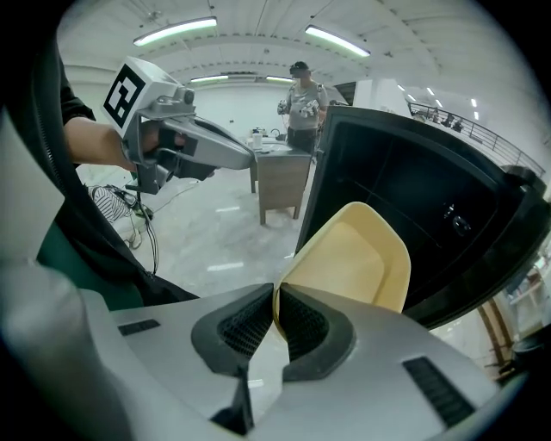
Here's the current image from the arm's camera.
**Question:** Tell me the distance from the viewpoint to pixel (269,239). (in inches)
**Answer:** about 51.8 inches

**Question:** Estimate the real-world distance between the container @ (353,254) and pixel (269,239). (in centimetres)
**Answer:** about 118.3 centimetres

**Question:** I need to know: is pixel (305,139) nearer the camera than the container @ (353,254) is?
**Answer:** no

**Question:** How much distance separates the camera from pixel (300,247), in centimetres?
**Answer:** about 52.5 centimetres

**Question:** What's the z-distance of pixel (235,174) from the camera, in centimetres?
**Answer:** about 254.1 centimetres

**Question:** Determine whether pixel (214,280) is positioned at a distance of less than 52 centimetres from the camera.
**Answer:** no

